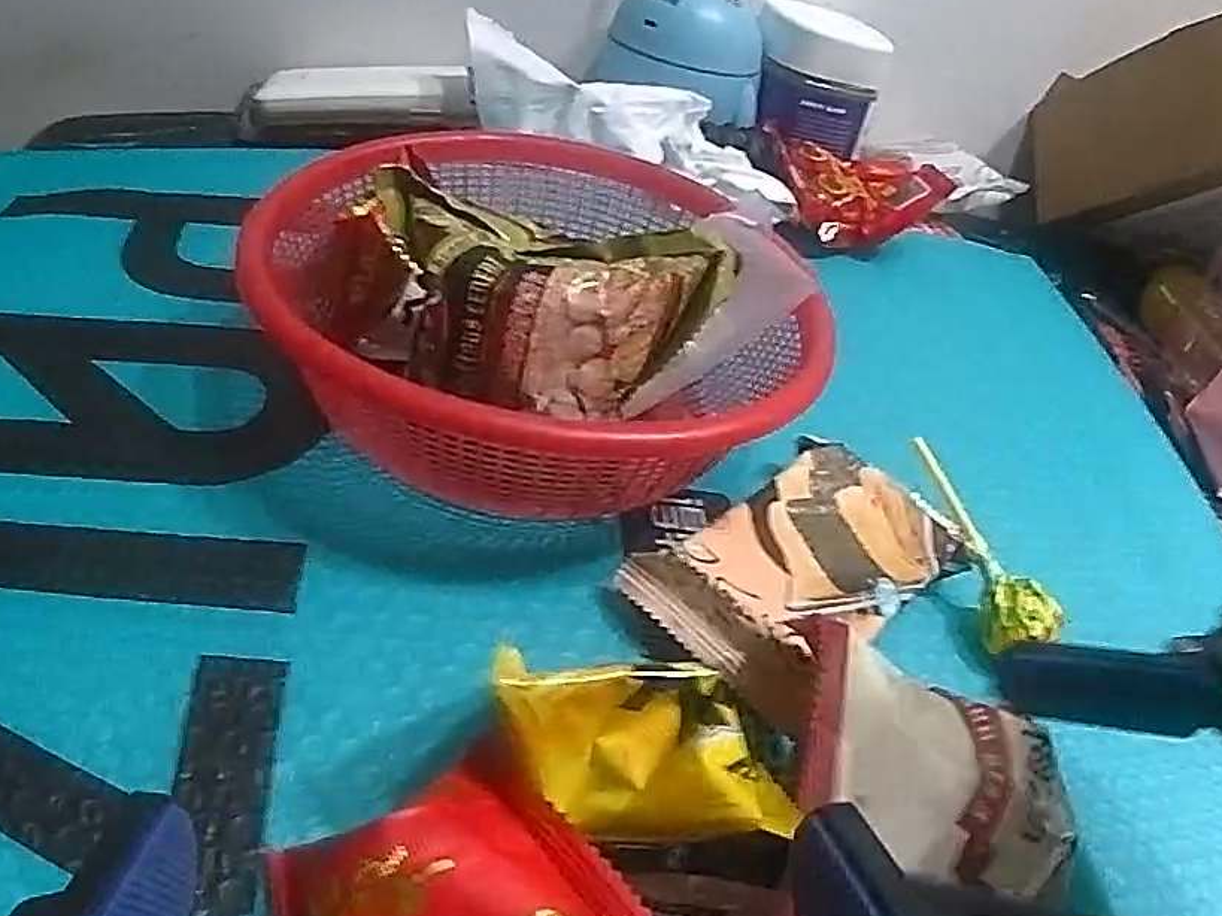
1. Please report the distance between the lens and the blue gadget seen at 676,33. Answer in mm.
391 mm
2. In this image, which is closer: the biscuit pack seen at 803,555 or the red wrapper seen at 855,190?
the biscuit pack
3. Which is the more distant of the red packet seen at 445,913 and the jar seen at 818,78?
the jar
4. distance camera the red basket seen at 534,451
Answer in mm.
205 mm
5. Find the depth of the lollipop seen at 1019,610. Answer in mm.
236 mm
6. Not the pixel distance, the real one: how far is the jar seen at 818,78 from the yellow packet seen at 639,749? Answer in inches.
16.2 in
